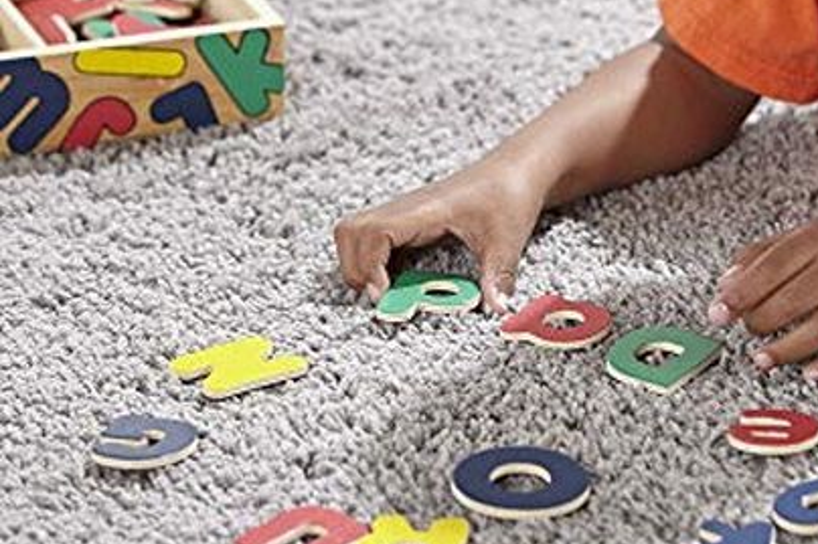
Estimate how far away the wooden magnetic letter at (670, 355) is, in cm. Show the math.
Edges: (610, 347), (709, 368)
True span ~ 3.6 cm
Span in the image = sqrt((709 - 610)**2 + (368 - 347)**2) = 101 px
Focal length ~ 4640 px
Distance = focal length * true span / span in the image = 4640 * 3.6 / 101 = 165.4 cm
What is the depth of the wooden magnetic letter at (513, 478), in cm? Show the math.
Edges: (451, 488), (594, 481)
True span ~ 4.9 cm
Span in the image = sqrt((594 - 451)**2 + (488 - 481)**2) = 143 px
Distance = focal length * true span / span in the image = 4640 * 4.9 / 143 = 159.0 cm
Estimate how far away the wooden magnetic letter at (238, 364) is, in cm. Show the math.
Edges: (168, 367), (308, 361)
True span ~ 5.0 cm
Span in the image = sqrt((308 - 168)**2 + (367 - 361)**2) = 140 px
Distance = focal length * true span / span in the image = 4640 * 5.0 / 140 = 165.7 cm
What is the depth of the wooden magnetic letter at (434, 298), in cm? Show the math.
Edges: (375, 303), (480, 292)
True span ~ 3.8 cm
Span in the image = sqrt((480 - 375)**2 + (303 - 292)**2) = 106 px
Distance = focal length * true span / span in the image = 4640 * 3.8 / 106 = 166.3 cm
